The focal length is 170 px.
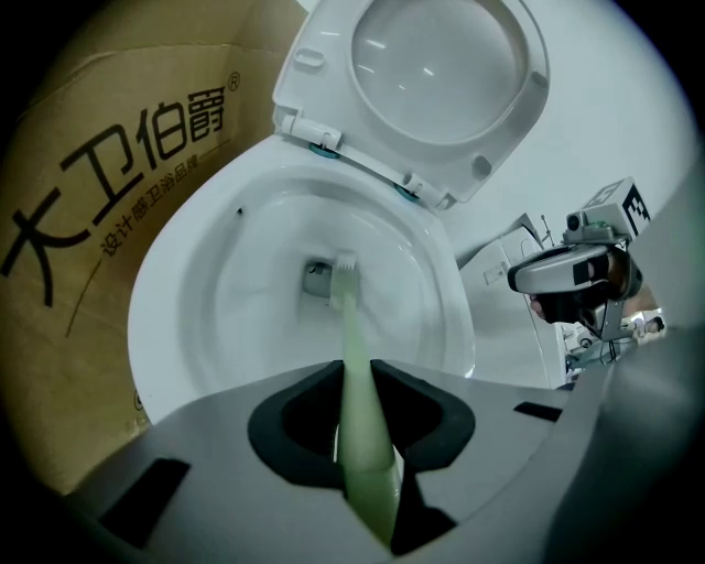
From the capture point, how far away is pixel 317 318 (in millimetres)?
309

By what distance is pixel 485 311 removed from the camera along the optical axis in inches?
21.06

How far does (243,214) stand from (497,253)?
80.3cm

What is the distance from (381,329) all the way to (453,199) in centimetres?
27.1

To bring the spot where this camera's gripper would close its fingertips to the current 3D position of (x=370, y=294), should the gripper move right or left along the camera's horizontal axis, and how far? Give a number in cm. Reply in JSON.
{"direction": "right", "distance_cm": 2.8}

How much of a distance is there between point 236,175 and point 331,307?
277mm

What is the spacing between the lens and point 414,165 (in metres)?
0.23

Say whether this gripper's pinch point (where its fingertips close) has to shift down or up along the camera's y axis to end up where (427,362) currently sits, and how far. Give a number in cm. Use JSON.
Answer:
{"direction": "down", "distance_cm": 5.2}

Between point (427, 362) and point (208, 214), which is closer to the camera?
point (208, 214)

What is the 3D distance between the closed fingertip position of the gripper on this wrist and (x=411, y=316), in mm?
172

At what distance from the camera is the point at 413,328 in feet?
0.80

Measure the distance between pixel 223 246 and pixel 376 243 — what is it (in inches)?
10.05

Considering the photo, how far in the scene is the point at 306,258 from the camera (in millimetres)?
326

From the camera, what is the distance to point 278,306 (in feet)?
0.78

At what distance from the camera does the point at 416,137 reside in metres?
0.19

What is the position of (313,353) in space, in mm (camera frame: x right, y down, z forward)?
(-64, 118, 255)

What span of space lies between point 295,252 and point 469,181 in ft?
1.10

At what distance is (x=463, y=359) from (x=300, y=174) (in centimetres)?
32.1

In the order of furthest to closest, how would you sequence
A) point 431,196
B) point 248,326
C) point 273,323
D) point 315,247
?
point 315,247
point 431,196
point 273,323
point 248,326

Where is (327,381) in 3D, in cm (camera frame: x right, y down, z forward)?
(-1.3, 5.2, 7.8)

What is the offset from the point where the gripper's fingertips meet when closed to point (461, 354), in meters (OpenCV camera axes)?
(0.122, 0.035, 0.061)

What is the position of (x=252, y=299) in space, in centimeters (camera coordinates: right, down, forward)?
(-12.5, 2.3, 19.0)

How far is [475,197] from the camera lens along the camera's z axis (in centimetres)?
49.2

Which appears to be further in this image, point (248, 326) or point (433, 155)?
point (433, 155)

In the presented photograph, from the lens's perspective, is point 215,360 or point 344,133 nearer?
point 215,360

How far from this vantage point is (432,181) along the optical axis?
245 millimetres

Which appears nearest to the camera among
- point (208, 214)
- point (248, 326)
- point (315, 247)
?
point (208, 214)
